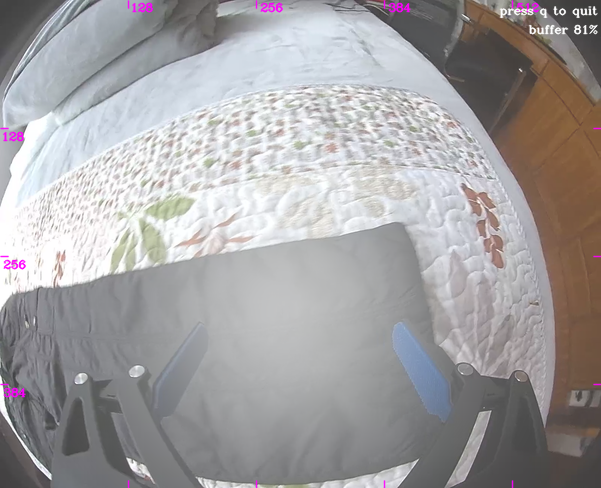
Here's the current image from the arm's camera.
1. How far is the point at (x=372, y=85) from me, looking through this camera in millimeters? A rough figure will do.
260 mm
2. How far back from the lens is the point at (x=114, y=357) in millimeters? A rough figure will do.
149 mm
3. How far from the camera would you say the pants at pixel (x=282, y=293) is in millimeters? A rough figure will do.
162 mm
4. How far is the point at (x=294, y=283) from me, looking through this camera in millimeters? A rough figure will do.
164 mm
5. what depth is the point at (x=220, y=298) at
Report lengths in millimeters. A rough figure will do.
163 mm
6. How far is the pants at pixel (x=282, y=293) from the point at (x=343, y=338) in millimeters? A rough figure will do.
54 mm
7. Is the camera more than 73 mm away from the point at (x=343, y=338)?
yes
